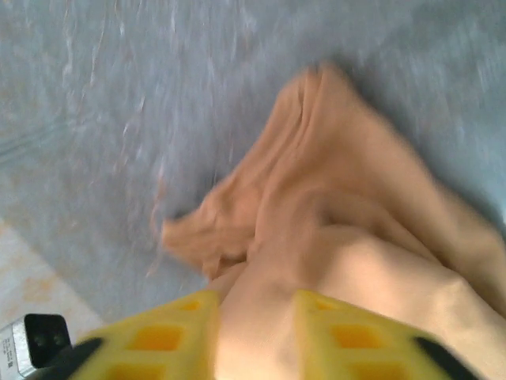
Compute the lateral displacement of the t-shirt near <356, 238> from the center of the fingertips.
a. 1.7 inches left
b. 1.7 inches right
b
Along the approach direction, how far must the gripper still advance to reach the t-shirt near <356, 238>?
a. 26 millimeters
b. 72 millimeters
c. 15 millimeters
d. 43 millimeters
d
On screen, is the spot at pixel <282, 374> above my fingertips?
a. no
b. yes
a
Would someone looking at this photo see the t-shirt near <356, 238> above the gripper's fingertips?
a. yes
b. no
a
